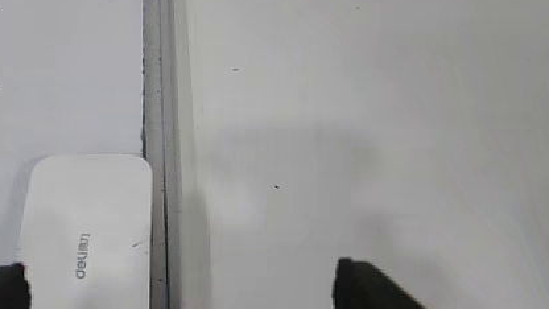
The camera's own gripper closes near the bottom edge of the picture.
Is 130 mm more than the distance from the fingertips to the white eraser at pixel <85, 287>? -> Nope.
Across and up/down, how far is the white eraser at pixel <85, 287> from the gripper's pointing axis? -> Left by 40 mm, then down by 94 mm.
